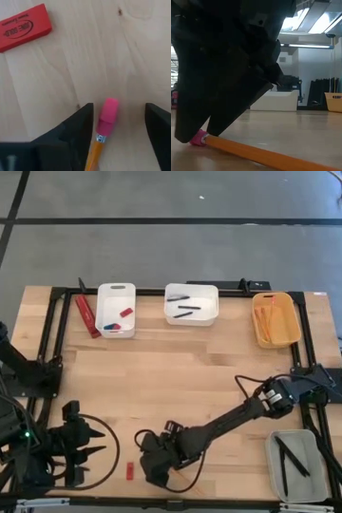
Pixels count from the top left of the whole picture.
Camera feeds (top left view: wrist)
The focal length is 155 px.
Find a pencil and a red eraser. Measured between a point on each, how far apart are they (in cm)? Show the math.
Pencil: at (102, 128), depth ≈ 10.5 cm
Red eraser: at (22, 33), depth ≈ 11.2 cm
Offset across the image ≈ 8.9 cm
Depth offset = 11.2 − 10.5 = 0.7 cm
Total distance = √(offset across the image² + depth offset²) = √(8.9² + 0.7²) = 8.9 cm
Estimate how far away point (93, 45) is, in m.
0.110
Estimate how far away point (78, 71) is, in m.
0.111
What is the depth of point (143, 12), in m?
0.105
